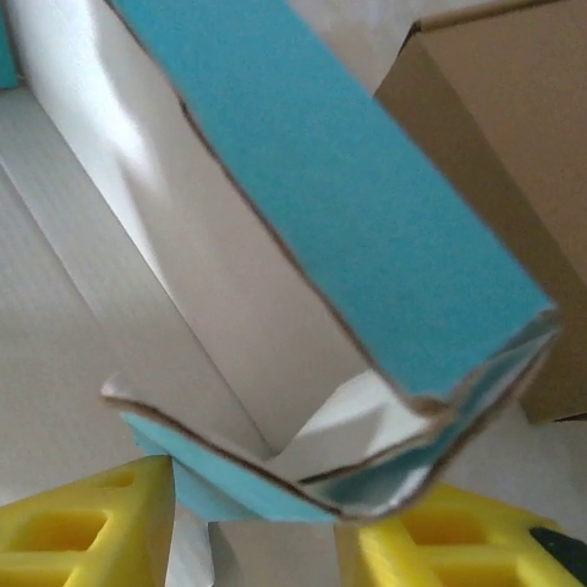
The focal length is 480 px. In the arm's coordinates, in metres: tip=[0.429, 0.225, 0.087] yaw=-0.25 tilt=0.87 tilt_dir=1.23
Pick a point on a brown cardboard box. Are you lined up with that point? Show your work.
Brown cardboard box: at (517, 94)
Where the gripper would land if lowered vertically: (228, 493)
Error right in the image ≈ 0.097 m
Error up in the image ≈ 0.130 m
Image right, in the arm's axes = (cos(yaw), sin(yaw)) = (cos(-0.25), sin(-0.25)) = (0.969, -0.247)
Image up, in the arm's axes = (-sin(yaw), cos(yaw)) = (0.247, 0.969)
Move = error right × image right + error up × image up = 0.097 × (0.969, -0.247) + 0.130 × (0.247, 0.969) = (0.126, 0.102) m
Goal = tip + move = (0.429, 0.225) + (0.126, 0.102) = (0.555, 0.327) m
Distance to move = √(0.126² + 0.102²) = 0.162 m
Lined up (within 0.02 m)? 0.162 ≥ 0.02, so no
